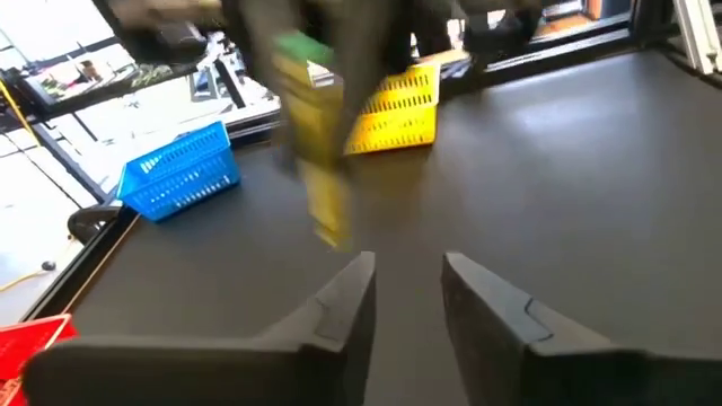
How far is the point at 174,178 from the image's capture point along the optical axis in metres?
0.470

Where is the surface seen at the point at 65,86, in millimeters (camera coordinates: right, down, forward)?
(-1650, -665, 1996)

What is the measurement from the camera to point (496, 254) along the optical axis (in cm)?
29.3

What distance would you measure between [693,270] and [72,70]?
2.804 meters

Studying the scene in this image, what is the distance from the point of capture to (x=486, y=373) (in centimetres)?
7.0

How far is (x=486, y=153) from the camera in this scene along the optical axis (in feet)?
1.297

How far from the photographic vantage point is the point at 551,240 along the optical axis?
287mm

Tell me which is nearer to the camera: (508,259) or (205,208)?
(508,259)

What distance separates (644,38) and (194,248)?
0.615 meters

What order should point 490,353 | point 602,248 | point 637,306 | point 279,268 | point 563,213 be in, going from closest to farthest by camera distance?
point 490,353 < point 637,306 < point 602,248 < point 563,213 < point 279,268

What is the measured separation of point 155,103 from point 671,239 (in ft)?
11.909

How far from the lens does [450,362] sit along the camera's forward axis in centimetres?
23.8

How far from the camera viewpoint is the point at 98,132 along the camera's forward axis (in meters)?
3.269

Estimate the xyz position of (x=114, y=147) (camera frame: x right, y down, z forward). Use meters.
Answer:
(-2.291, -0.543, 3.314)

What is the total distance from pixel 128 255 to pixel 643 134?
587 mm

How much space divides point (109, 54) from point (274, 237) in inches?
92.39

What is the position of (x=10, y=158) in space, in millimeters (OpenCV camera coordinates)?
(-3079, -418, 3148)

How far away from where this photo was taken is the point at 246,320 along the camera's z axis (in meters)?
0.316

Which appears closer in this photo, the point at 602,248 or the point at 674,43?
the point at 602,248

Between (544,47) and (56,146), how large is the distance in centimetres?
279.9

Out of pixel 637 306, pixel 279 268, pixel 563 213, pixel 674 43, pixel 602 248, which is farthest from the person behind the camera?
pixel 674 43

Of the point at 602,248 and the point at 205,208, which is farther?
the point at 205,208

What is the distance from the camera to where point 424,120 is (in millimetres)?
416
